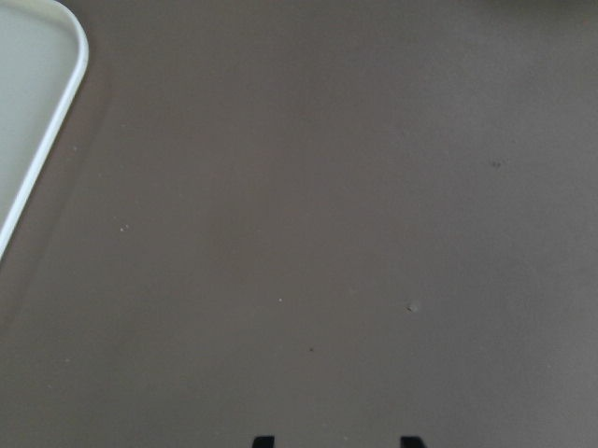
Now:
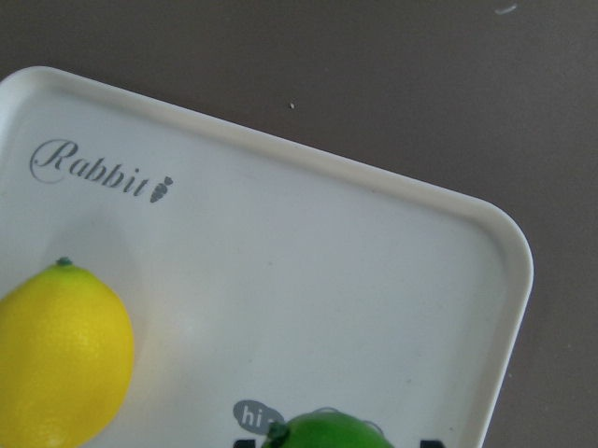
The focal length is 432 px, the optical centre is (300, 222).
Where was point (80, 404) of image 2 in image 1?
out of view
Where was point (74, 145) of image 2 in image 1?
out of view
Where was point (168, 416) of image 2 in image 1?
out of view
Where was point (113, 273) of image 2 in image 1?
out of view
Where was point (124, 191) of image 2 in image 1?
out of view
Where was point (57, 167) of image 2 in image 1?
out of view
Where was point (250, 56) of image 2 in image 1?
out of view
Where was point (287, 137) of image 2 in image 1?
out of view
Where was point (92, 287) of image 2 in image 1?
out of view
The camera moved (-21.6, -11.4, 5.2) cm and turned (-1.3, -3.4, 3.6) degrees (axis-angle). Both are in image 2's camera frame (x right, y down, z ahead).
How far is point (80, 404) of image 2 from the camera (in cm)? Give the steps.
Same point in image 1: out of view, so can't triangulate
Depth by eye: about 20.0 cm
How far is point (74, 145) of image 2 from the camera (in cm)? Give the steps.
Same point in image 1: out of view, so can't triangulate
Depth by eye: about 25.1 cm
